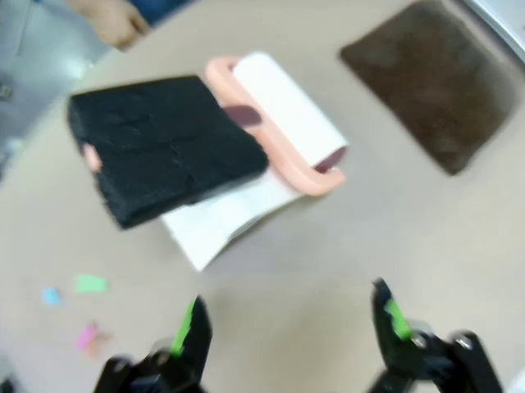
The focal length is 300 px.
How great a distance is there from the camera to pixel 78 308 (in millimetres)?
259

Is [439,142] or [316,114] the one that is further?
[439,142]

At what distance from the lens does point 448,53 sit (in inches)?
9.65

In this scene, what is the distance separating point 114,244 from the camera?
26.5cm

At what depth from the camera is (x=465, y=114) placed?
0.779 ft

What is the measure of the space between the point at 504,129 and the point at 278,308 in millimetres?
305

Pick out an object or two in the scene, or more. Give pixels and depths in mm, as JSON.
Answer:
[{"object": "cloth", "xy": [431, 73], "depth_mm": 247}, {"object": "roller", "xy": [283, 123], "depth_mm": 204}, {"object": "black foam block", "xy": [168, 147], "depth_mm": 138}]

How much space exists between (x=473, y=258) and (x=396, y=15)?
0.272m

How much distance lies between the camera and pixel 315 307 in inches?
9.51

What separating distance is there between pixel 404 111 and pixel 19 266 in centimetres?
46.6

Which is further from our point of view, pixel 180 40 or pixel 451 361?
pixel 180 40

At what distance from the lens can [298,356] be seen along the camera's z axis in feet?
0.775

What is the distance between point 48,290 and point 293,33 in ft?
1.290

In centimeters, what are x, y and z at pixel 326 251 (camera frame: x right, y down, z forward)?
(5.5, 4.3, 24.7)

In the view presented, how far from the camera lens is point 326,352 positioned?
23.4cm

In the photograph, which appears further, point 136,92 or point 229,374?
point 229,374

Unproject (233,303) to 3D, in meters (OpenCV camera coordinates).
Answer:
(-0.026, 0.089, 0.248)

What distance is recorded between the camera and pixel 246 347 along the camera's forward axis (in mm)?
241
